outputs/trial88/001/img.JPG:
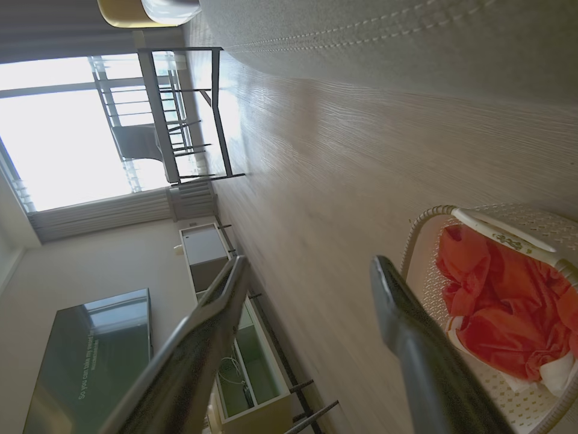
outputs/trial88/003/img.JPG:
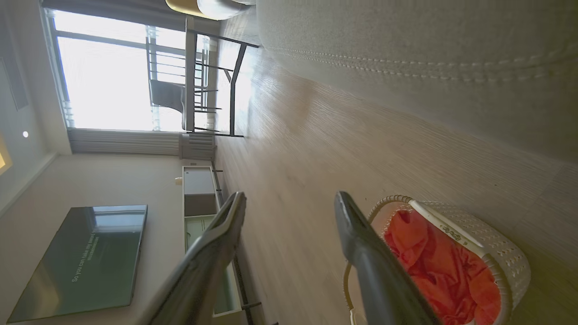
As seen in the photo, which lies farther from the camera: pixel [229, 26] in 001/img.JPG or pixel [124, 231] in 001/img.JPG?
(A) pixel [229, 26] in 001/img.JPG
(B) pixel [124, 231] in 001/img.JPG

(B) pixel [124, 231] in 001/img.JPG

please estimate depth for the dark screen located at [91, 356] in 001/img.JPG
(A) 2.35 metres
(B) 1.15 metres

(A) 2.35 metres

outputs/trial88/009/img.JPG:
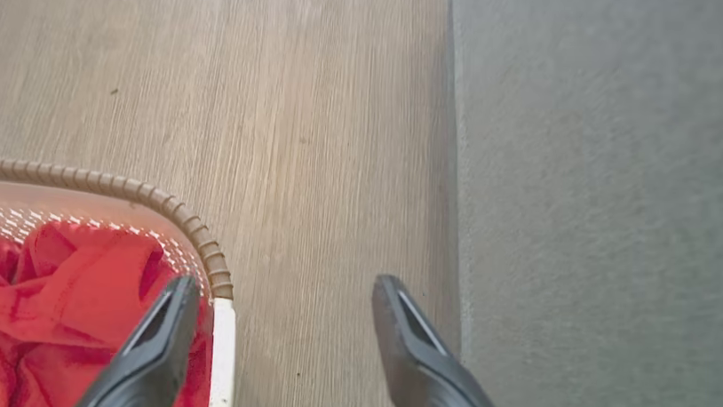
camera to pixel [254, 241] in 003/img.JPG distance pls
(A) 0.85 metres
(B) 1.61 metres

(B) 1.61 metres

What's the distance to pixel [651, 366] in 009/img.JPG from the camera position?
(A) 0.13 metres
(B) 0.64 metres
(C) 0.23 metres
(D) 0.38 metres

(A) 0.13 metres

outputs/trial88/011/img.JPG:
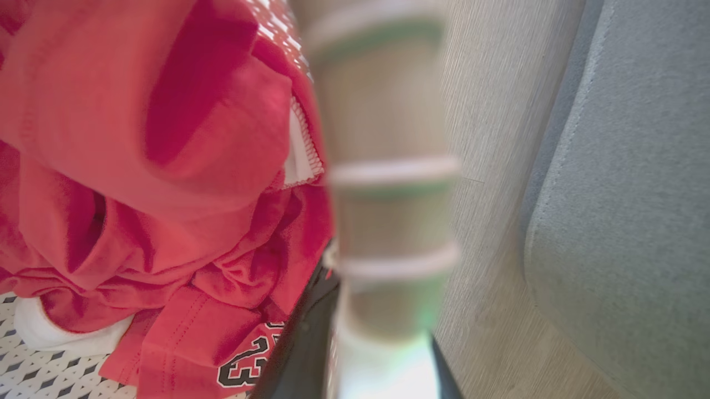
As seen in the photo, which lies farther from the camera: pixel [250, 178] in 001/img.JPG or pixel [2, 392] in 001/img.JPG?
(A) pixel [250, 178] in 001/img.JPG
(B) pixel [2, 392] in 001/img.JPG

(B) pixel [2, 392] in 001/img.JPG

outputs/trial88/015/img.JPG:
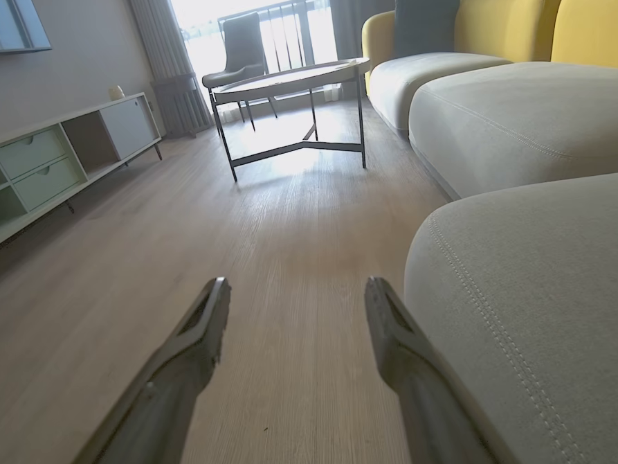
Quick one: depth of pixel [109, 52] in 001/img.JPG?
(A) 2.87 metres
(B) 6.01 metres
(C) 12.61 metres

(A) 2.87 metres

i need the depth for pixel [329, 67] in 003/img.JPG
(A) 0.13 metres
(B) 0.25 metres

(B) 0.25 metres

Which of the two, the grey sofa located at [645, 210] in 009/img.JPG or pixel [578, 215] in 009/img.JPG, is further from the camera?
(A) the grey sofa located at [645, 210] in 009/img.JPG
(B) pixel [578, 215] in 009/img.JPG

(B) pixel [578, 215] in 009/img.JPG

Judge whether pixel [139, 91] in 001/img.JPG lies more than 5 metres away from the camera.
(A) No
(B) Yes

(A) No

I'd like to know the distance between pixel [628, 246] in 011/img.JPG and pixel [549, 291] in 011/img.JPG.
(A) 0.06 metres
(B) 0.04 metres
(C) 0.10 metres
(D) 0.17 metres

(A) 0.06 metres

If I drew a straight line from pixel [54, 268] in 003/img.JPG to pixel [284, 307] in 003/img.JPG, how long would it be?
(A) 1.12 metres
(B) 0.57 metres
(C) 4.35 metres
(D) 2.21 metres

(D) 2.21 metres

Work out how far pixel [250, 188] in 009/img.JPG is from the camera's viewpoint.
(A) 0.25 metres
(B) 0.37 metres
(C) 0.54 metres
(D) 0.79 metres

(B) 0.37 metres

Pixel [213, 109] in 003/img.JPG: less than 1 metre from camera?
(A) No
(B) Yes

(A) No

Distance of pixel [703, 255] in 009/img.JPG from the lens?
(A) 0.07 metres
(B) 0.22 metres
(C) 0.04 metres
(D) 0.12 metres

(D) 0.12 metres

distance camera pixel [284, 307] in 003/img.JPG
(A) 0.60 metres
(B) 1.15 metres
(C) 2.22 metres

(B) 1.15 metres

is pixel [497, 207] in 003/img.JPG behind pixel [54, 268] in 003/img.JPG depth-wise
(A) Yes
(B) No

(B) No

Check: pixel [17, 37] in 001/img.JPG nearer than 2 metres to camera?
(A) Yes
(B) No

(B) No

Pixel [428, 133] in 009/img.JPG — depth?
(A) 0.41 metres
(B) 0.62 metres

(A) 0.41 metres

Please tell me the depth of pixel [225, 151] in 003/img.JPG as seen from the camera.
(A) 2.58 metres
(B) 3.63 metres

(A) 2.58 metres

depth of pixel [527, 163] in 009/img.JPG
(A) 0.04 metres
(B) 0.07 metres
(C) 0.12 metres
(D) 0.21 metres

(D) 0.21 metres

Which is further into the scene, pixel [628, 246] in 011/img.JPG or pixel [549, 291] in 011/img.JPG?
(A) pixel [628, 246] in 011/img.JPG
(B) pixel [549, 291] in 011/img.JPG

(B) pixel [549, 291] in 011/img.JPG

